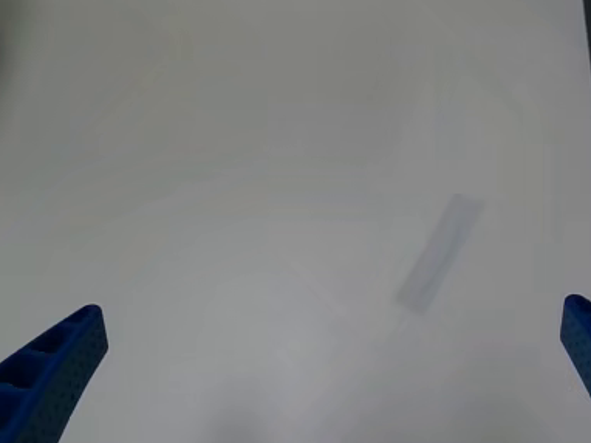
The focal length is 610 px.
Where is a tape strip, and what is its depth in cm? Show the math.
Location: (440, 248)
Edges: (407, 310), (471, 198)
Apparent span = sqrt((471 - 407)^2 + (310 - 198)^2) = 129 px
True span: about 8.3 cm
Depth = focal length * true span / apparent span = 610 * 8.3 / 129 = 39.2 cm
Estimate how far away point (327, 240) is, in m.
0.37
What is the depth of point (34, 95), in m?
0.41
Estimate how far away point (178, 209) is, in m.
0.38
